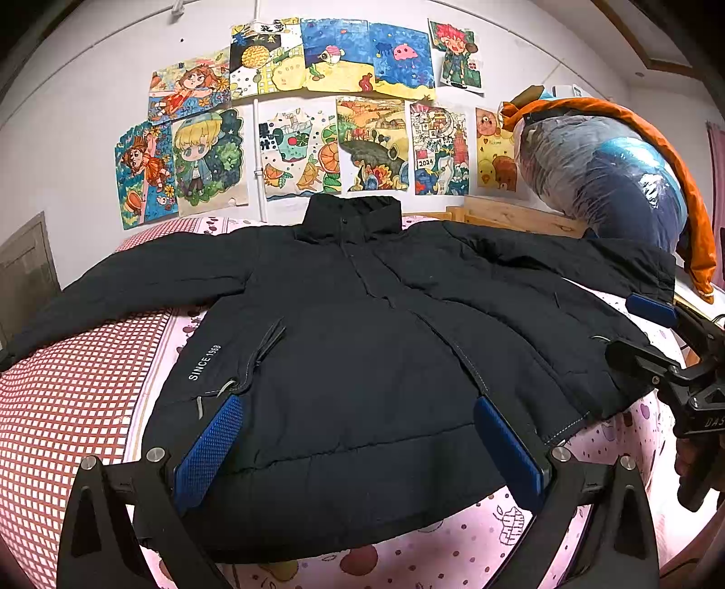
Can you tell how far the point at <305, 536> is from the camera?
Answer: 10.3 cm
distance from camera to the point at <458, 273>?
Answer: 41.5 cm
In this picture, how far from the camera is the point at <548, 266>?
Answer: 39.2 cm
Need the closer of the point at <300, 429> and the point at <253, 270> to the camera.
Answer: the point at <300, 429>
